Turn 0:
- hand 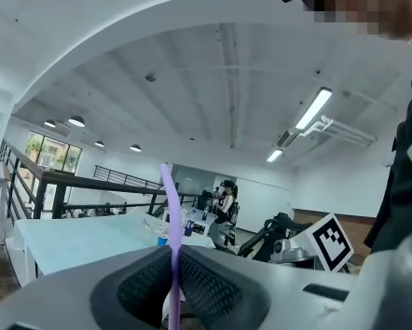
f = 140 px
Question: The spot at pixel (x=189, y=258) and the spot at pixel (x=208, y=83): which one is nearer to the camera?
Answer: the spot at pixel (x=189, y=258)

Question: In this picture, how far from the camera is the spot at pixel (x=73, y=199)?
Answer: 4.61 m

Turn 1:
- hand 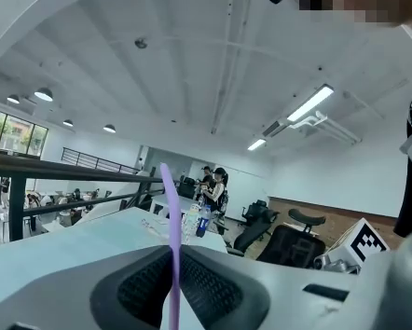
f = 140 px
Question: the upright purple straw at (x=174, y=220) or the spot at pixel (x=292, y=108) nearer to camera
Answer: the upright purple straw at (x=174, y=220)

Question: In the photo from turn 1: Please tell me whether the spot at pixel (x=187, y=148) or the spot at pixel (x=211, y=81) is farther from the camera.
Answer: the spot at pixel (x=187, y=148)

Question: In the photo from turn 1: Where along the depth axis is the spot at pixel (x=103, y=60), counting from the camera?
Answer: 2.58 m

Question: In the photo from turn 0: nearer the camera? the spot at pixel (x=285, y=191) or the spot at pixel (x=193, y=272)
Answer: the spot at pixel (x=193, y=272)

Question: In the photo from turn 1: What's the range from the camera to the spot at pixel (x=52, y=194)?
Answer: 3.81 m

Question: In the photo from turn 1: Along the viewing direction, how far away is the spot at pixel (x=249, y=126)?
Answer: 5.06 m

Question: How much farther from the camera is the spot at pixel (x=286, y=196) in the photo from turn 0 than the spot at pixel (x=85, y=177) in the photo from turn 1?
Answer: 5.10 m

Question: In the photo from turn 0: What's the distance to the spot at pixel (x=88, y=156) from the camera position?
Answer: 5.59 m

